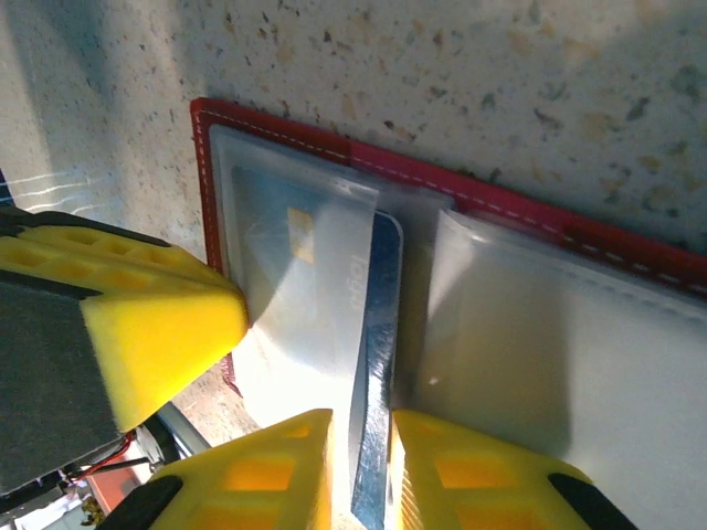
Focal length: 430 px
range to the spot at pixel 415,347 ... 8.4 centimetres
the spot at pixel 356,261 range from camera ... 8.5 centimetres
depth of the credit card at pixel 375,286 ... 8.2 centimetres
the spot at pixel 301,399 camera range ... 12.0 centimetres
depth to the spot at pixel 73,244 ... 11.8 centimetres
distance camera to the spot at pixel 277,150 ... 9.3 centimetres
